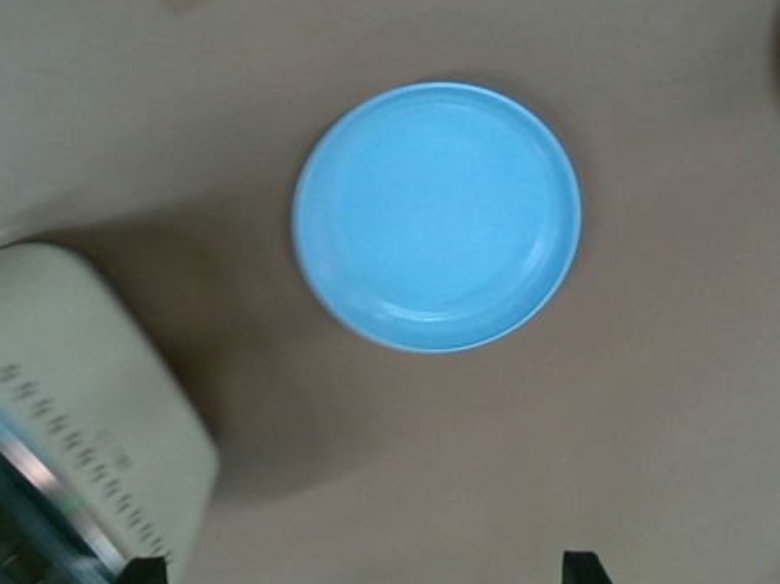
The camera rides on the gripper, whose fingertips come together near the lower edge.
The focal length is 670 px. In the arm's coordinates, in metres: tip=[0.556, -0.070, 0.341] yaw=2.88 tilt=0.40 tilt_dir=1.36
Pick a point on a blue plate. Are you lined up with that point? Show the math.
Blue plate: pixel (438, 209)
Where the gripper would land: (383, 177)
Error right in the picture: about 0.038 m
Error up in the picture: about -0.025 m
Picture right, in the arm's axes = (cos(yaw), sin(yaw)) = (cos(2.88), sin(2.88)) = (-0.966, 0.259)
Picture up, in the arm's axes = (-sin(yaw), cos(yaw)) = (-0.259, -0.966)
Move = error right * picture right + error up * picture up = 0.038 * (-0.966, 0.259) + (-0.025) * (-0.259, -0.966) = (-0.030, 0.034) m
Goal = tip + move = (0.556, -0.070) + (-0.030, 0.034) = (0.526, -0.036) m
Distance to move = sqrt((-0.030)^2 + 0.034^2) = 0.045 m
Lined up (within 0.02 m)? 0.045 >= 0.02, so no
